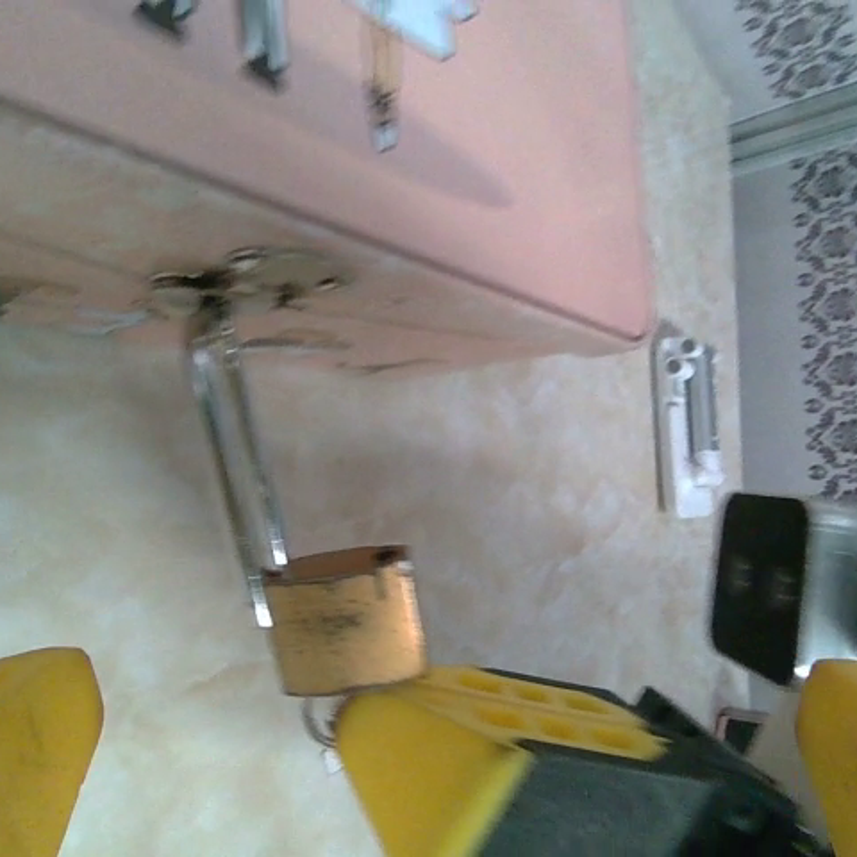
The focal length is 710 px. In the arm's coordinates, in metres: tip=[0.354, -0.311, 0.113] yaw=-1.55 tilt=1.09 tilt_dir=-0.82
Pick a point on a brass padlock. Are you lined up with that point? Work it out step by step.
Brass padlock: pixel (341, 606)
Spot straight below the gripper: (76, 639)
Gap right in the image ≈ 0.021 m
Gap up in the image ≈ 0.009 m
Image right, in the arm's axes = (cos(yaw), sin(yaw)) = (cos(-1.55), sin(-1.55)) = (0.021, -1.000)
Image up, in the arm's axes = (-sin(yaw), cos(yaw)) = (1.000, 0.021)
Move = gap right · image right + gap up · image up = 0.021 · (0.021, -1.000) + 0.009 · (1.000, 0.021) = (0.009, -0.021) m
Target = tip + move = (0.354, -0.311) + (0.009, -0.021) = (0.363, -0.332) m
Distance to move = √(0.009² + (-0.021)²) = 0.023 m
Lined up (within 0.02 m)? 0.023 ≥ 0.02, so no
